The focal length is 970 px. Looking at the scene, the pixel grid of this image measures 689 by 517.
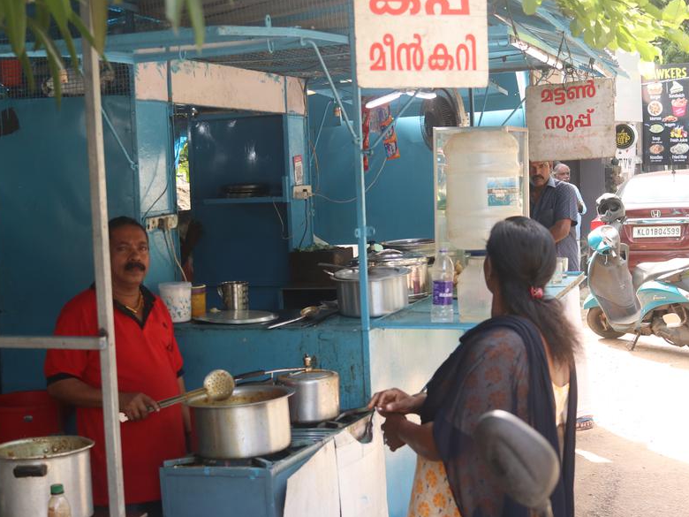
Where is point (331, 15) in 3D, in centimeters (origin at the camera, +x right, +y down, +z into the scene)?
(-7, -139, 552)

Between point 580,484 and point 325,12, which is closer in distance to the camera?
point 325,12

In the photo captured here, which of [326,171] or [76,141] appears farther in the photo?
[326,171]

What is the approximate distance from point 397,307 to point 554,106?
206cm

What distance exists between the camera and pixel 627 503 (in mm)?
6082

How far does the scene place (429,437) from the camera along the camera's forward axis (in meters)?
3.01

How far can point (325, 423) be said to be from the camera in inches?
172

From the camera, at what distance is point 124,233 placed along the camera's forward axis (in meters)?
4.30

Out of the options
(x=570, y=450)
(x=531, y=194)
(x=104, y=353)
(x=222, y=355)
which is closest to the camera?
(x=104, y=353)

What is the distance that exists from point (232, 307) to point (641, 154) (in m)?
17.1

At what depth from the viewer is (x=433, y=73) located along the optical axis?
416 centimetres

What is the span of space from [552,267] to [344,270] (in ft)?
7.28

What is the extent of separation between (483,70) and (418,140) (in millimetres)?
6911

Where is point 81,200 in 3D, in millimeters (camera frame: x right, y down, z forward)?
(-1423, -316, 5237)

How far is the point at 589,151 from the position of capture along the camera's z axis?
6.16 meters

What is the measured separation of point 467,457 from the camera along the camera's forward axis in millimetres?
2887

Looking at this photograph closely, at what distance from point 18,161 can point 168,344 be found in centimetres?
159

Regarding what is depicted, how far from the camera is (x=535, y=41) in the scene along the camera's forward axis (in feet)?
19.9

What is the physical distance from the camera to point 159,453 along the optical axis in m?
4.23

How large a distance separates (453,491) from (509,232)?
81cm

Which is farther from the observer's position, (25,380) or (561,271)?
(561,271)

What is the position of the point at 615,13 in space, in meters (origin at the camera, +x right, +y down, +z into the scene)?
(1.39, -1.25, 4.95)

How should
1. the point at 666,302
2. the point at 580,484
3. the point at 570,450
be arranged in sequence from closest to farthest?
the point at 570,450 < the point at 580,484 < the point at 666,302
